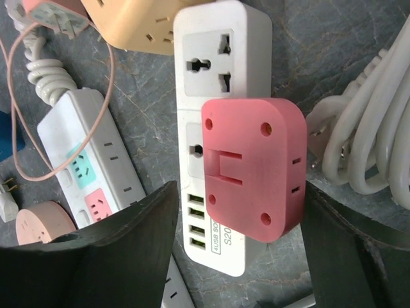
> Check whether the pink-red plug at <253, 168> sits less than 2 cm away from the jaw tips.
No.
